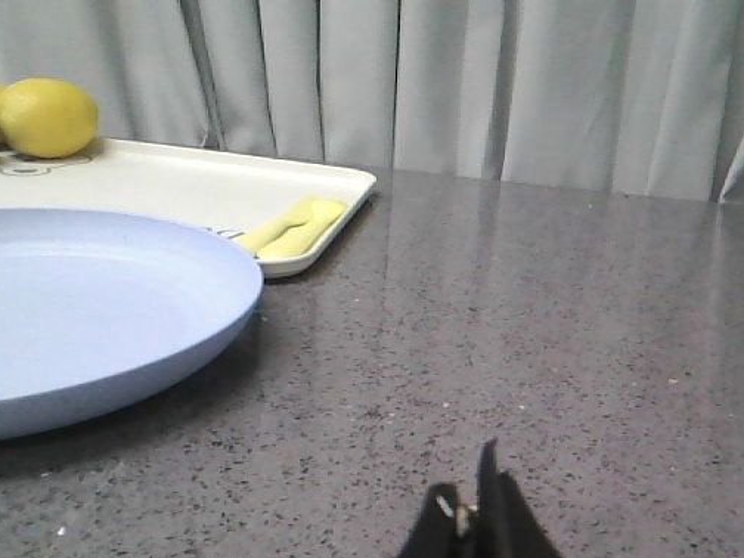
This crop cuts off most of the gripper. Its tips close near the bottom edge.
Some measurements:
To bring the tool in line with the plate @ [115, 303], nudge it left.
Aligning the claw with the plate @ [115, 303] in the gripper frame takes 18.1 centimetres left and 4.4 centimetres down.
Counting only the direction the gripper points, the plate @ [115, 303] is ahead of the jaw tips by 25.7 centimetres.
